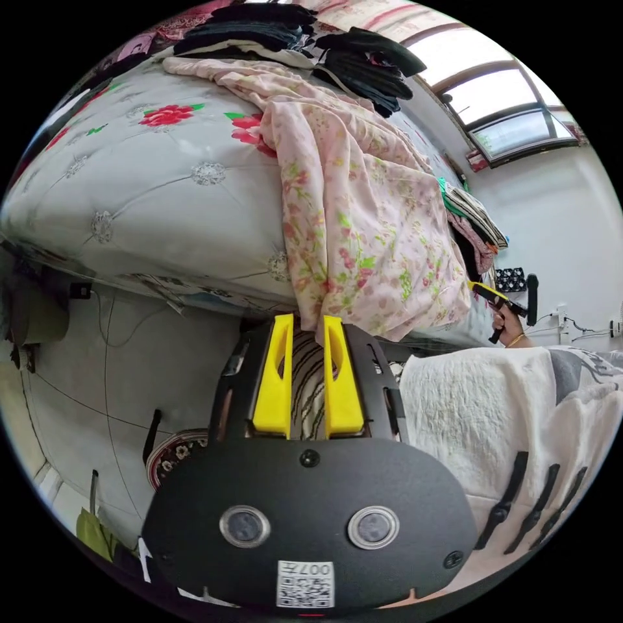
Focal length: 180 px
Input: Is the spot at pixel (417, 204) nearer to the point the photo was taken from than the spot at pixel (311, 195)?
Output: no
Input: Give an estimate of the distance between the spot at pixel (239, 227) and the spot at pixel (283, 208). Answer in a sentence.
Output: distance from the spot at pixel (239, 227) to the spot at pixel (283, 208) is roughly 5.2 cm
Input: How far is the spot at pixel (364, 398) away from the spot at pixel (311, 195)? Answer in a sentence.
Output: In the real scene, the spot at pixel (364, 398) and the spot at pixel (311, 195) are separated by 18.5 cm, point to point.
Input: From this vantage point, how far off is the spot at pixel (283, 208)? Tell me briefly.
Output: The spot at pixel (283, 208) sits 17.6 cm from the camera.
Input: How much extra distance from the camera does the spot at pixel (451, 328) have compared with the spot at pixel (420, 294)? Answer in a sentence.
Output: The spot at pixel (451, 328) sits deeper in the scene than the spot at pixel (420, 294), by 10.8 cm.
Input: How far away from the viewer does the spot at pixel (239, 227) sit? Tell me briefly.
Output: The spot at pixel (239, 227) sits 16.2 cm from the camera.
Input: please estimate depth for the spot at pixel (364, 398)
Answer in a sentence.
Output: Measured from the camera, the spot at pixel (364, 398) is 7.0 cm away.
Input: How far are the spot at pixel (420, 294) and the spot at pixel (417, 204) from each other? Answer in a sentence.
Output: distance from the spot at pixel (420, 294) to the spot at pixel (417, 204) is roughly 22.5 cm
